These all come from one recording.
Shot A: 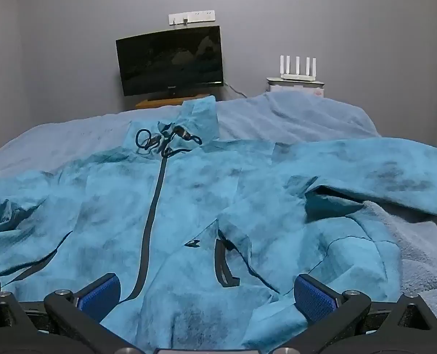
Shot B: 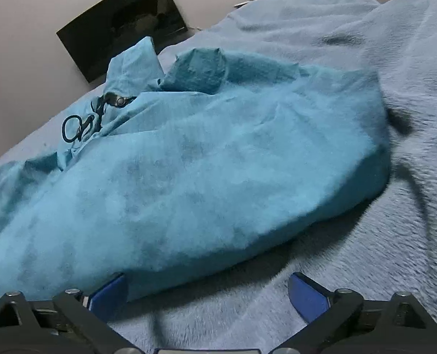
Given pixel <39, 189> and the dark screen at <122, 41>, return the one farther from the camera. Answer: The dark screen at <122, 41>.
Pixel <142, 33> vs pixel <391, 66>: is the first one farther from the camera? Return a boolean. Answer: True
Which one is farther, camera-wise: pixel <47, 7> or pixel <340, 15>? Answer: Pixel <47, 7>.
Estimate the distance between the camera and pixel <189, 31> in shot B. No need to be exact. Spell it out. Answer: One hundred fifty-nine centimetres.
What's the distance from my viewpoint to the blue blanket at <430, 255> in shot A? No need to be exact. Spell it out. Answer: Twenty-three centimetres.
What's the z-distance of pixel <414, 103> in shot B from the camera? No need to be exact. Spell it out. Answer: Seventeen centimetres.
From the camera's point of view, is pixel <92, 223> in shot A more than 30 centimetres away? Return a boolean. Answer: True
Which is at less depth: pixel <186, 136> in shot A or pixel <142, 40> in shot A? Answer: Pixel <186, 136> in shot A.
